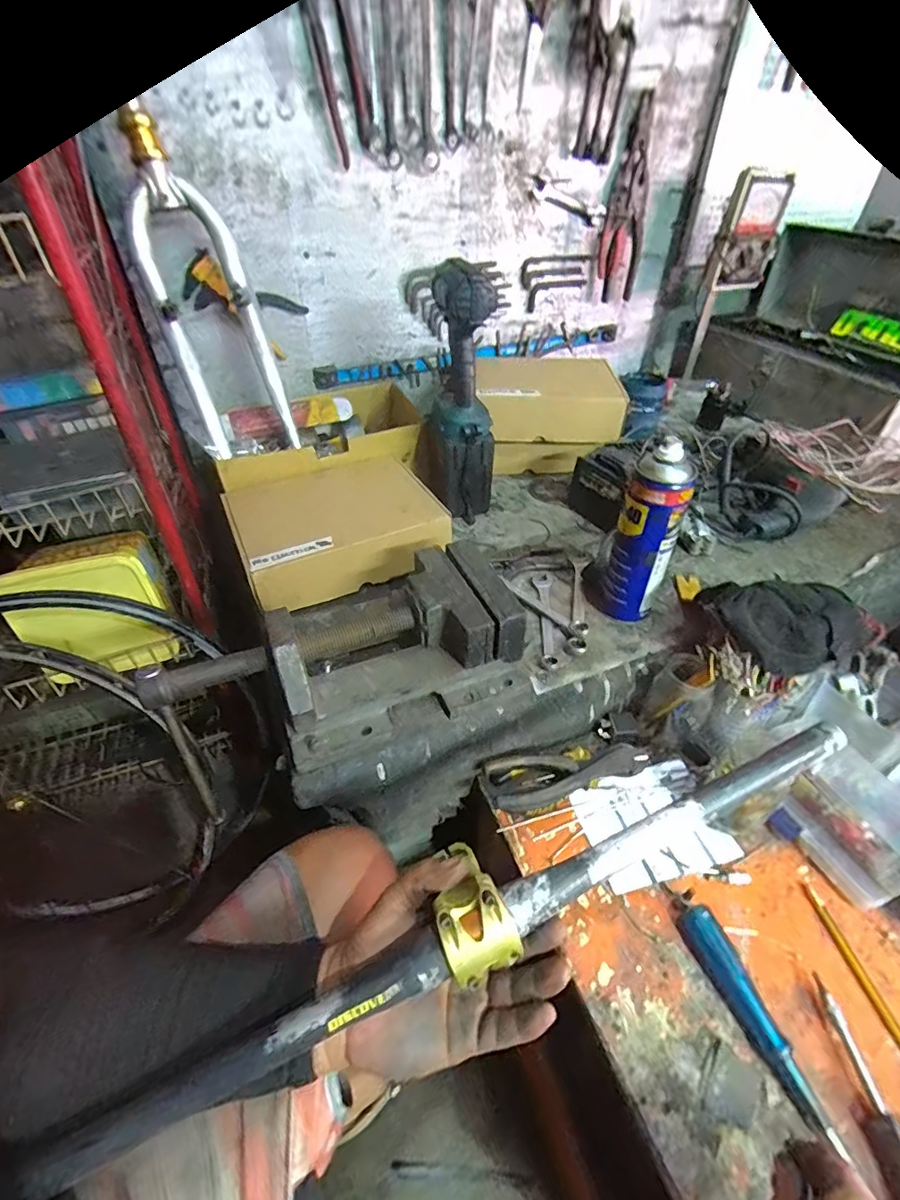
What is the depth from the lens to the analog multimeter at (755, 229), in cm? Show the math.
Edges: (766, 170), (726, 290)
True span across the line of sight: about 23.4 cm
Apparent span = sqrt((766 - 726)^2 + (290 - 170)^2) = 126 px
Focal length: about 510 px
Depth = focal length * true span / apparent span = 510 * 23.4 / 126 = 94.7 cm
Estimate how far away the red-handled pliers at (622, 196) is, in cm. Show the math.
Edges: (644, 90), (611, 301)
True span across the line of sight: about 38.4 cm
Apparent span = sqrt((644 - 611)^2 + (301 - 90)^2) = 214 px
Depth = focal length * true span / apparent span = 510 * 38.4 / 214 = 91.5 cm
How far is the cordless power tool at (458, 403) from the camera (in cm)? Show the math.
Edges: (465, 259), (456, 518)
True span across the line of sight: about 36.7 cm
Apparent span = sqrt((465 - 456)^2 + (518 - 259)^2) = 259 px
Depth = focal length * true span / apparent span = 510 * 36.7 / 259 = 72.3 cm
